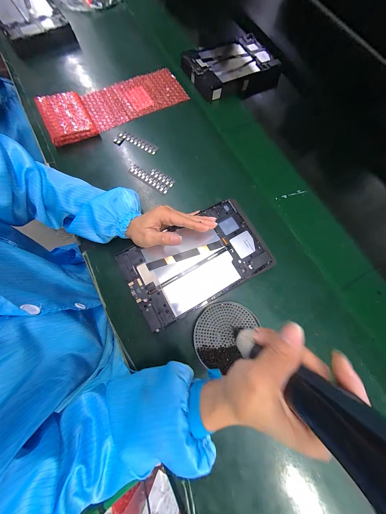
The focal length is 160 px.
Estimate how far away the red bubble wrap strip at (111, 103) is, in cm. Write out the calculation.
Edge pixels: (43, 124), (179, 83)
True size ≈ 34.4 cm
Size in the image = √((179 - 43)² + (124 - 83)²) = 142 px
Depth = focal length × true size / size in the image = 160 × 34.4 / 142 = 38.8 cm
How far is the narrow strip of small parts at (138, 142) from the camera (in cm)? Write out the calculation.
Edge pixels: (114, 137), (158, 149)
True size ≈ 10.5 cm
Size in the image = √((158 - 114)² + (149 - 137)²) = 46 px
Depth = focal length × true size / size in the image = 160 × 10.5 / 46 = 36.5 cm
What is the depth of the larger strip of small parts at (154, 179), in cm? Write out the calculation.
Edge pixels: (132, 165), (170, 188)
True size ≈ 9.9 cm
Size in the image = √((170 - 132)² + (188 - 165)²) = 44 px
Depth = focal length × true size / size in the image = 160 × 9.9 / 44 = 36.0 cm
